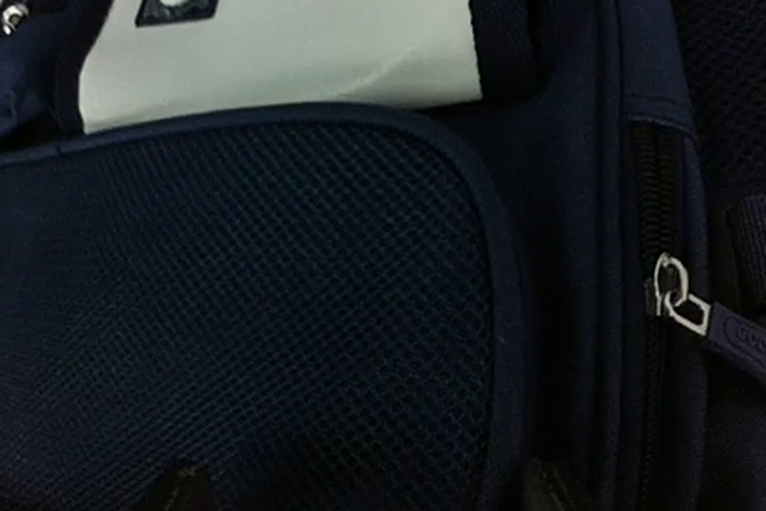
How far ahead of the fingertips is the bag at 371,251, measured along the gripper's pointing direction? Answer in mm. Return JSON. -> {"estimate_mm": 28}
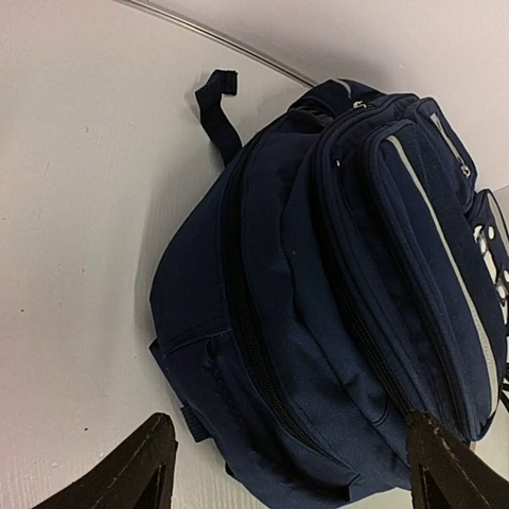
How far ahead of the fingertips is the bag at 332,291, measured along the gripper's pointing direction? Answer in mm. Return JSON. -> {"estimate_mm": 78}
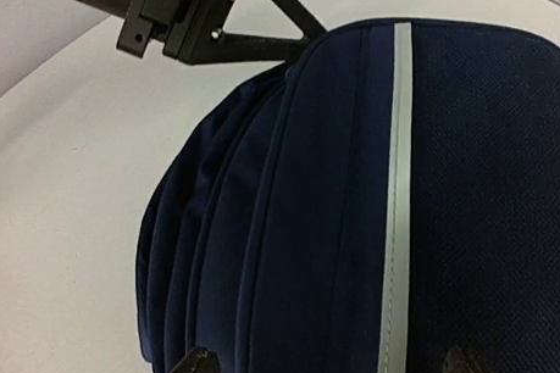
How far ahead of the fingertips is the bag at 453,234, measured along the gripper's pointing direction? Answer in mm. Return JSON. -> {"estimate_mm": 66}
